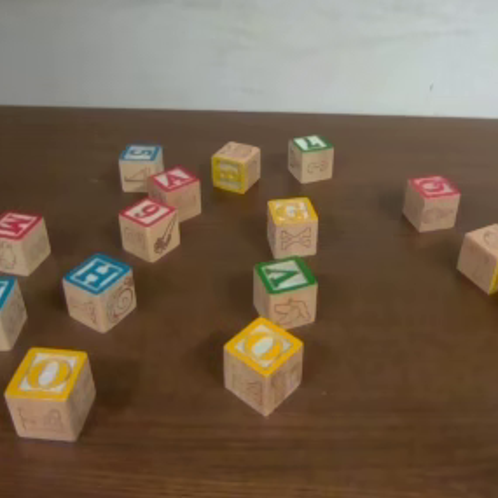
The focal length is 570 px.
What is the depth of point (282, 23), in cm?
59.3
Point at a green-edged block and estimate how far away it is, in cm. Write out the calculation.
Position in the image: (287, 275)
Opposite edges: (261, 280), (310, 270)
Size in the image = √((310 − 261)² + (280 − 270)²) = 50 px
True size ≈ 3.1 cm
Distance from the camera = focal length × true size / size in the image = 570 × 3.1 / 50 = 35.3 cm
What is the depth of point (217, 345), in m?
0.334
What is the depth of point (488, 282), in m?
0.374
